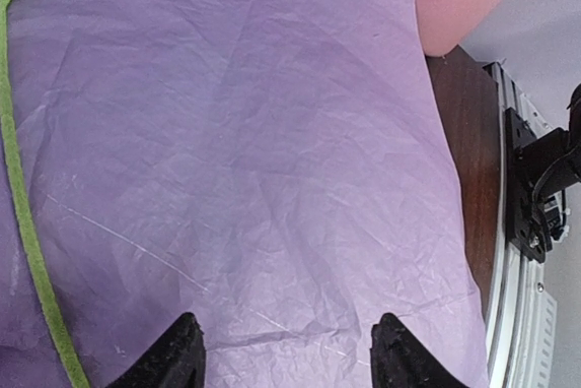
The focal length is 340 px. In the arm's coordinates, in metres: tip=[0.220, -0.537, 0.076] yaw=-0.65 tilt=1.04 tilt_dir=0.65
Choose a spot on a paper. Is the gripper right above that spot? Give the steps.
Paper: at (238, 164)
Spot straight below the gripper: (234, 334)
Error right in the picture ≈ -0.004 m
Error up in the picture ≈ 0.086 m
Picture right, in the arm's axes = (cos(yaw), sin(yaw)) = (cos(-0.65), sin(-0.65)) = (0.796, -0.605)
Picture up, in the arm's axes = (-sin(yaw), cos(yaw)) = (0.605, 0.796)
Move = error right × picture right + error up × picture up = -0.004 × (0.796, -0.605) + 0.086 × (0.605, 0.796) = (0.049, 0.071) m
New position = tip + move = (0.220, -0.537) + (0.049, 0.071) = (0.269, -0.466) m
Distance to move = √(0.049² + 0.071²) = 0.086 m
Lined up (within 0.02 m)? 0.086 ≥ 0.02, so no
